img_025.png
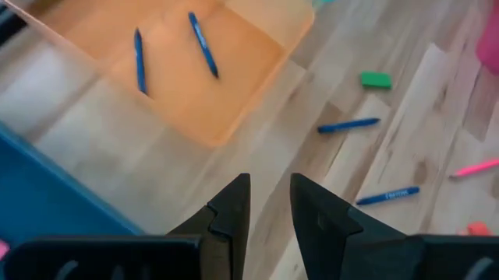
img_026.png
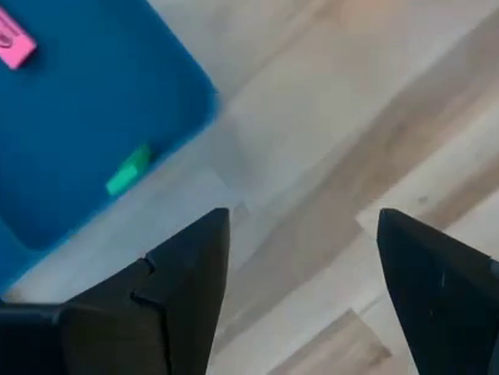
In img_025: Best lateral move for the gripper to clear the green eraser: left.
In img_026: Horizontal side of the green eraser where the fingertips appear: right
